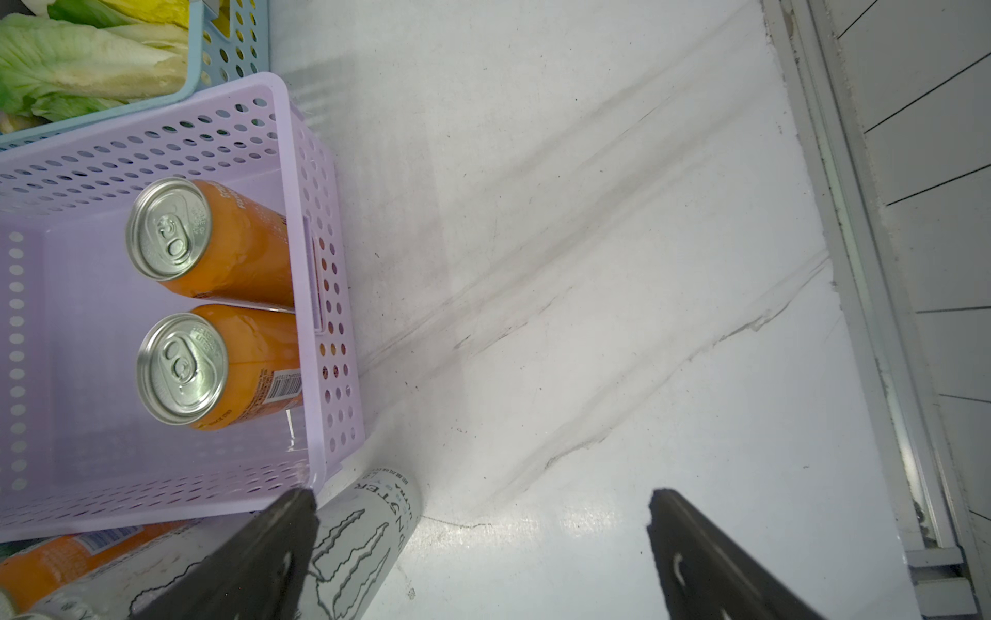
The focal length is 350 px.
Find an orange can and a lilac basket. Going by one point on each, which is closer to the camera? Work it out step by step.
Orange can: at (208, 242), depth ~ 18.6 cm
Lilac basket: at (98, 468), depth ~ 30.9 cm
Comparison: 18.6 < 30.9
Closer to the camera: orange can
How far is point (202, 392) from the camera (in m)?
0.178
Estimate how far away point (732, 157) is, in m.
0.263
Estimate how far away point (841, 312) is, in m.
0.245
